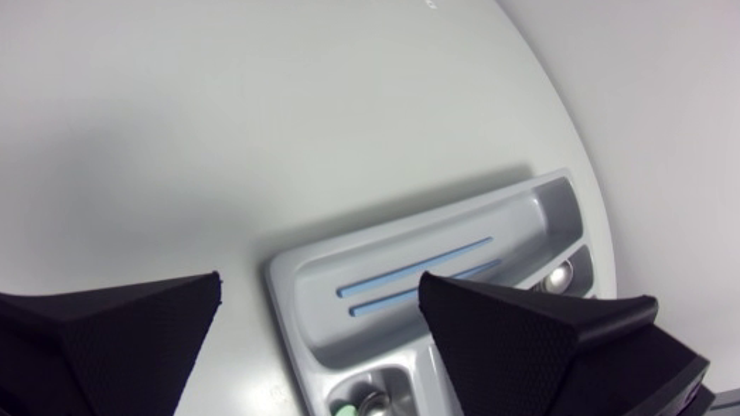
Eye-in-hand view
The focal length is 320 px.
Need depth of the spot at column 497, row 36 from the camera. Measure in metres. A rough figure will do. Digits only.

0.48

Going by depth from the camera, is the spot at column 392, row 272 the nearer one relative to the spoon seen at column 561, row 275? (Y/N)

Y

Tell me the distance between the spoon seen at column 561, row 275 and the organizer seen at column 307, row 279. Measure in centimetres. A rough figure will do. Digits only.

31

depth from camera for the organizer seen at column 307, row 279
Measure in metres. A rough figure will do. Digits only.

0.22

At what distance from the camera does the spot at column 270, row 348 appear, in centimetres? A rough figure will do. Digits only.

20

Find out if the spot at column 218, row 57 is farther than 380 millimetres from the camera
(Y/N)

N

